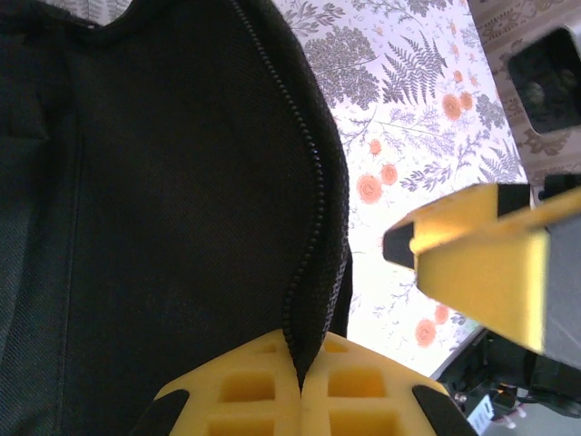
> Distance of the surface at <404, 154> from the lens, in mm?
469 mm, roughly.
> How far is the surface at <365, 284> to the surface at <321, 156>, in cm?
I'd say 35.7 cm.
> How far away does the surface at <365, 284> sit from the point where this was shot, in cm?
Roughly 41.7 cm.
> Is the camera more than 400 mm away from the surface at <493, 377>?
Yes.
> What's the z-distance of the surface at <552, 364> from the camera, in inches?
Close to 16.4 in.
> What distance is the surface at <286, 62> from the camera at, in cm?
8.6 cm.
